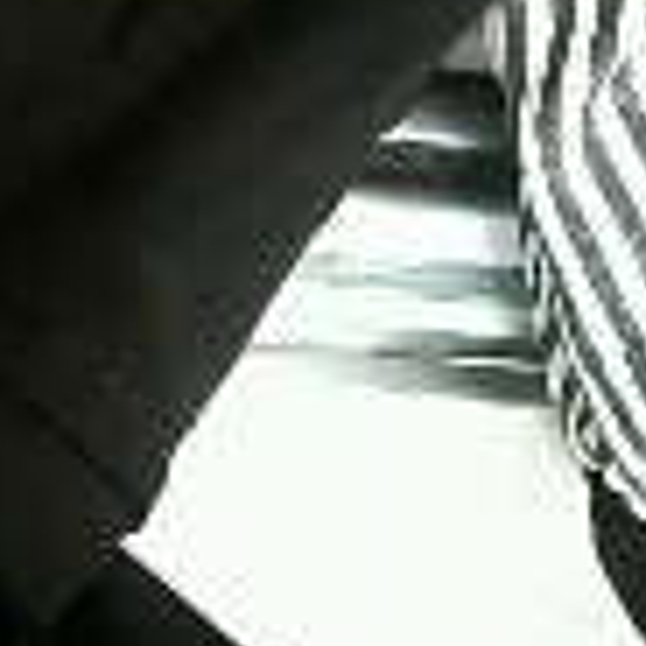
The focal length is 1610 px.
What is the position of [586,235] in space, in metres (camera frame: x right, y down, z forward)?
(0.048, -0.016, 0.311)

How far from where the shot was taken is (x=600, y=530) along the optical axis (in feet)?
1.213

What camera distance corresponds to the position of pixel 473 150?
34.8 centimetres

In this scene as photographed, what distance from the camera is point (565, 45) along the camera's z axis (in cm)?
29.8

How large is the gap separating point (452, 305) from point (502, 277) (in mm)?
12

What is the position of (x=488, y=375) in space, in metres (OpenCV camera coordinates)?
(0.036, 0.012, 0.371)

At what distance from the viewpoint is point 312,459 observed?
37.1 centimetres

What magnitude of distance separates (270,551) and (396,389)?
0.049 metres

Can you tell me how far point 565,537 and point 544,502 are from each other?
0.011 meters

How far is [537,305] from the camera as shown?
1.174ft

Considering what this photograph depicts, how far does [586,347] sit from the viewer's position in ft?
1.063

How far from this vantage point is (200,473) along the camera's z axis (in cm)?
36.6

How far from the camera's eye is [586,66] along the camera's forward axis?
0.977 ft

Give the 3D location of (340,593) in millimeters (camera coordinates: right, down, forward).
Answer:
(4, 64, 387)

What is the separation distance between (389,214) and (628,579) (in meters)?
0.097

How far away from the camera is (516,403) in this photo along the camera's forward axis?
0.375 meters

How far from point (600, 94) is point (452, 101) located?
4.8 cm
